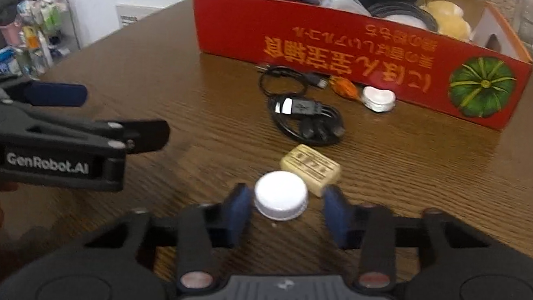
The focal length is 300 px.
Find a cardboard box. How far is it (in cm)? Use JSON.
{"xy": [472, 82], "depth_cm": 21.4}
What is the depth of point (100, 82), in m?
0.284
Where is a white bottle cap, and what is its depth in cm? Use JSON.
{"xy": [280, 192], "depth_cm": 16.4}
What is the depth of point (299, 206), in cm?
16.1
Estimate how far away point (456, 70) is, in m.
0.217
